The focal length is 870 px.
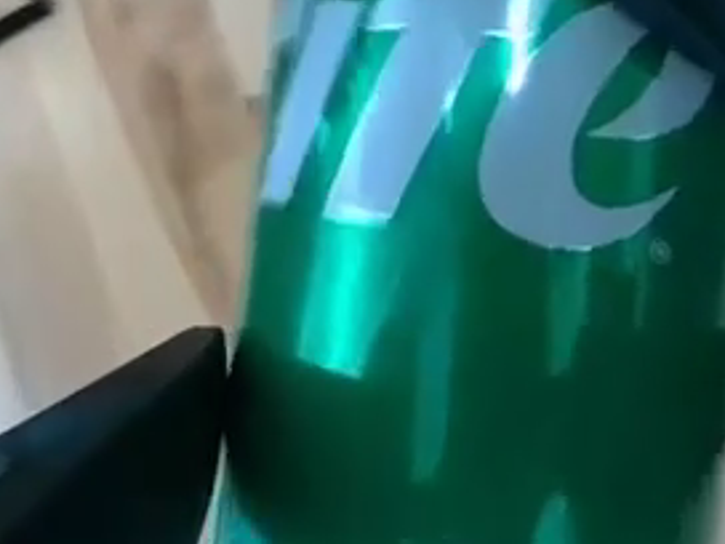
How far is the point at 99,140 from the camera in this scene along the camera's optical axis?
369mm

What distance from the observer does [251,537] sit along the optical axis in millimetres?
89

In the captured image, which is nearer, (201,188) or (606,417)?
(606,417)

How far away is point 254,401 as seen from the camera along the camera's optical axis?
0.092 m

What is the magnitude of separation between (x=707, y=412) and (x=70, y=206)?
13.01 inches

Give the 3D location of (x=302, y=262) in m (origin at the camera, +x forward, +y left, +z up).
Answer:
(0.086, 0.006, 0.001)

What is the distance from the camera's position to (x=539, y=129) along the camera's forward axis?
0.079m

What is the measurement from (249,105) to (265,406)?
27.1 cm

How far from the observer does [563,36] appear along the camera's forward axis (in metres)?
0.079

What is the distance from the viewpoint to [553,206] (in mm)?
78

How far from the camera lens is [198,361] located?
0.097m

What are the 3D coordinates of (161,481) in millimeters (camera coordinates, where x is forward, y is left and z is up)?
(87, 19, -20)

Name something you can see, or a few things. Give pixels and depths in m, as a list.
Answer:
- can (494, 262): 0.079 m

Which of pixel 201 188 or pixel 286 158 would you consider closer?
pixel 286 158

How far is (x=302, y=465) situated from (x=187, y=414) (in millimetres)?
15

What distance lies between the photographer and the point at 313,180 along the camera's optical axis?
86mm
